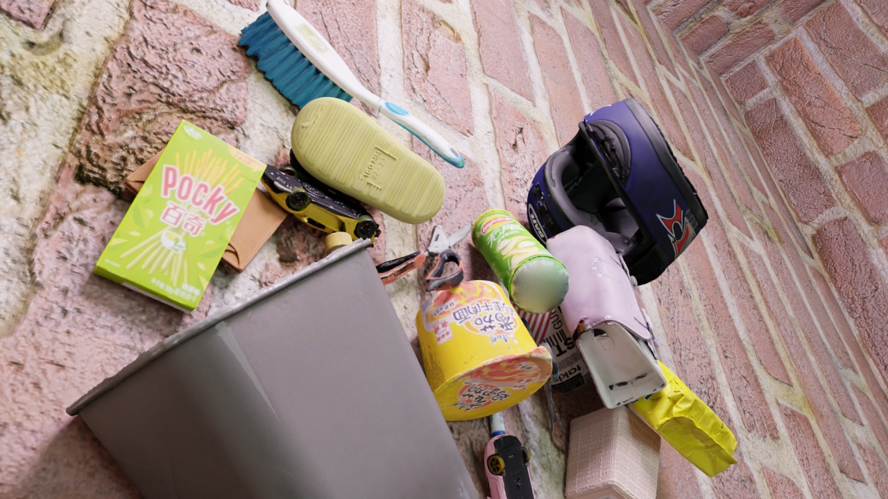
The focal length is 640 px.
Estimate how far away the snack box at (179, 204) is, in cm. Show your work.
Edges: (219, 139), (142, 294)
Actual span across the view ≈ 15.3 cm
Span in pixels = √((219 − 142)² + (294 − 139)²) = 173 px
Depth = focal length × actual span ÷ span in pixels = 640 × 15.3 ÷ 173 = 56.6 cm
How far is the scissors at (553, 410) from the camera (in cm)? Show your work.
Edges: (535, 313), (555, 448)
Actual span across the view ≈ 16.3 cm
Span in pixels = √((555 − 535)² + (448 − 313)²) = 136 px
Depth = focal length × actual span ÷ span in pixels = 640 × 16.3 ÷ 136 = 76.7 cm
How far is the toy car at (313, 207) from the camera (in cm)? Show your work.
Edges: (263, 174), (376, 237)
Actual span across the view ≈ 14.3 cm
Span in pixels = √((376 − 263)² + (237 − 174)²) = 129 px
Depth = focal length × actual span ÷ span in pixels = 640 × 14.3 ÷ 129 = 70.9 cm
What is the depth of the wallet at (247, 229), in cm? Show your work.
Edges: (143, 163), (264, 244)
Actual span across the view ≈ 14.2 cm
Span in pixels = √((264 − 143)² + (244 − 163)²) = 146 px
Depth = focal length × actual span ÷ span in pixels = 640 × 14.2 ÷ 146 = 62.2 cm
